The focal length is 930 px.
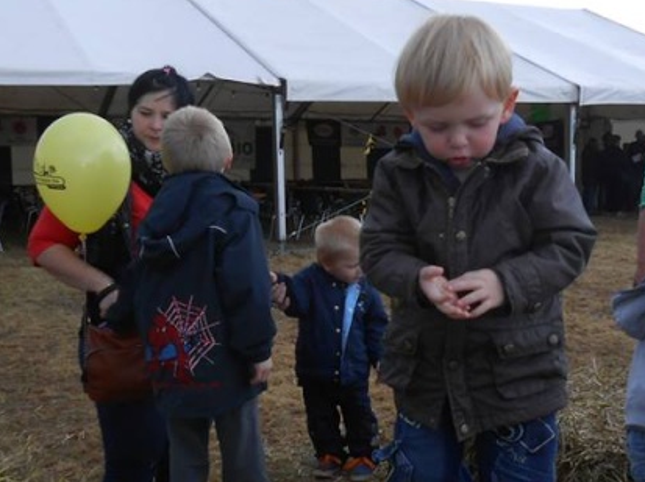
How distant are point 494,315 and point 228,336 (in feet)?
3.97

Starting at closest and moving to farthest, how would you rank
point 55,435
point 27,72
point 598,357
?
point 55,435 < point 598,357 < point 27,72

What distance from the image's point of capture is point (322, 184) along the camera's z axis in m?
17.5

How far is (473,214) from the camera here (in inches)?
77.0

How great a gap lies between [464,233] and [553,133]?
788 inches

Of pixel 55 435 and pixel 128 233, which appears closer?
pixel 128 233

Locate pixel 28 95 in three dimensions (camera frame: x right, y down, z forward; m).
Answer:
(-5.18, -2.58, 17.29)

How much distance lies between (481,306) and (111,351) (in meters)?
1.60

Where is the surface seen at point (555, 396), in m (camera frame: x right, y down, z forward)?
(0.50, 0.34, 1.96)

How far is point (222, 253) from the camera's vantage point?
9.52 feet

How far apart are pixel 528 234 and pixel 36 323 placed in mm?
7333

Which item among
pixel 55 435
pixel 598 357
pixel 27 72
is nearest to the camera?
pixel 55 435

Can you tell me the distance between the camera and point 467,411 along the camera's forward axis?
1.94 meters

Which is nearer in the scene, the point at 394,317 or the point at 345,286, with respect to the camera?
the point at 394,317

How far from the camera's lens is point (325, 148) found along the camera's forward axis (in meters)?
19.7

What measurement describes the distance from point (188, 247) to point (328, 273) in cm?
158

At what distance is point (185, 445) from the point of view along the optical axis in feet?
9.80

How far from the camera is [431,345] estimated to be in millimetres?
1988

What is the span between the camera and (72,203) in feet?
10.0

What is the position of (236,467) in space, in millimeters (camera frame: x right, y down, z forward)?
(-273, 732, 3041)

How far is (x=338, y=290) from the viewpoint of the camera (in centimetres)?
439

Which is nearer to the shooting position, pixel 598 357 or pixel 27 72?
pixel 598 357

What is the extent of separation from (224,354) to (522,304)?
4.32 ft
